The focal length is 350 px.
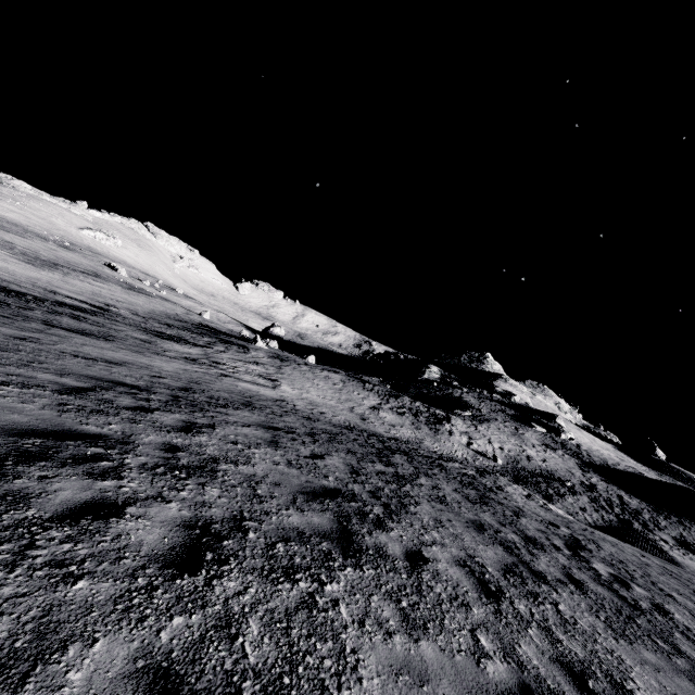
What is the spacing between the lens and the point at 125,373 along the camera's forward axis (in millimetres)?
9734

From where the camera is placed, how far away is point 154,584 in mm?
2703

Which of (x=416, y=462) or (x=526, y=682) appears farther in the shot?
(x=416, y=462)

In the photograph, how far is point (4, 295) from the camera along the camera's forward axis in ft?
45.4

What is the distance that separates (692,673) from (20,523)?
324 inches

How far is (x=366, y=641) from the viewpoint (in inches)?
117

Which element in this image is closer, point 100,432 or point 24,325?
point 100,432

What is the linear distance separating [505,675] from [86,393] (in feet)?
25.3

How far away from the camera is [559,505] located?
19.8 meters

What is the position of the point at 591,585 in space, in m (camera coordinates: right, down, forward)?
(4.82, 4.71, 6.86)

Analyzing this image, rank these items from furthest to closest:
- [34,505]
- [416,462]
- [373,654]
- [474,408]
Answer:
[474,408]
[416,462]
[34,505]
[373,654]

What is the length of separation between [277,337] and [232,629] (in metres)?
74.3

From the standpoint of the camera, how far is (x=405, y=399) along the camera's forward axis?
33219 millimetres

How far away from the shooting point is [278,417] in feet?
39.7

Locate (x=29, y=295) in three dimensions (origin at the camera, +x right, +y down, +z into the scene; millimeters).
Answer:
(-14539, -2361, 15906)

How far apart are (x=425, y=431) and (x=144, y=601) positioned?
24214 mm

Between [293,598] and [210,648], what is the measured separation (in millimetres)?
962

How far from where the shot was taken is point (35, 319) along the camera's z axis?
11969mm

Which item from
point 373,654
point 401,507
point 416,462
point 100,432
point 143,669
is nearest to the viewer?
point 143,669

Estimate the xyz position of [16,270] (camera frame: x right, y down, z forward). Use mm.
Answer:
(-20920, -4843, 21984)

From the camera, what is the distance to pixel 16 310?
1232 centimetres

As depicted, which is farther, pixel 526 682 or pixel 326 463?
pixel 326 463

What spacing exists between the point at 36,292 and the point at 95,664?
21.4 m
